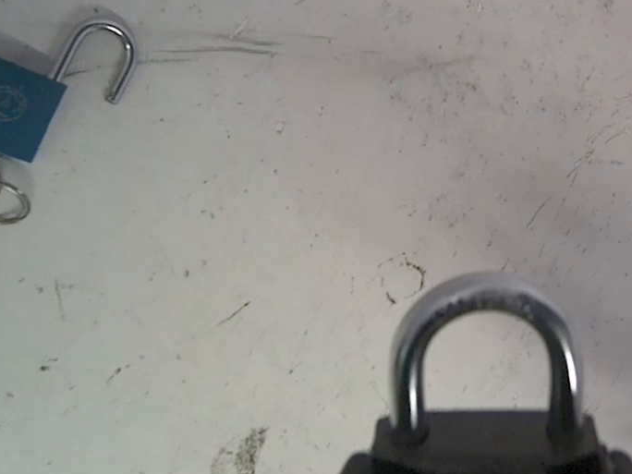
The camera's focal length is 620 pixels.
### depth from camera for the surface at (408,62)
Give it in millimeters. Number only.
270

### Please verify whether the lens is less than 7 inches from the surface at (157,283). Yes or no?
no

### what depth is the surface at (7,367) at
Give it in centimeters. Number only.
23.1

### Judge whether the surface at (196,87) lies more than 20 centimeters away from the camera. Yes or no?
yes

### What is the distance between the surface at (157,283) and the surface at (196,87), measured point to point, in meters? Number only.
0.065

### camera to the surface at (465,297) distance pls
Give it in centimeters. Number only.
8.3

